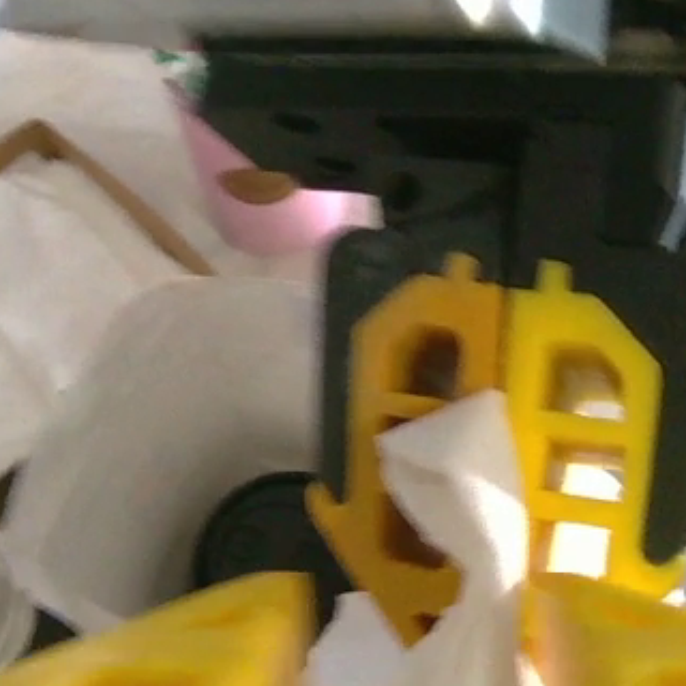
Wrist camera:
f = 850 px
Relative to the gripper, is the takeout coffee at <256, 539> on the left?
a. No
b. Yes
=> b.
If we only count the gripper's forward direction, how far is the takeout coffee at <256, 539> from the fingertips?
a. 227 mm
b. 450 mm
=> a.
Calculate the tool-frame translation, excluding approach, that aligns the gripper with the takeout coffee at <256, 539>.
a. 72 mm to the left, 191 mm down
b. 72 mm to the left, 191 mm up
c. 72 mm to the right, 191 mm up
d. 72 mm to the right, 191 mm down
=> a.
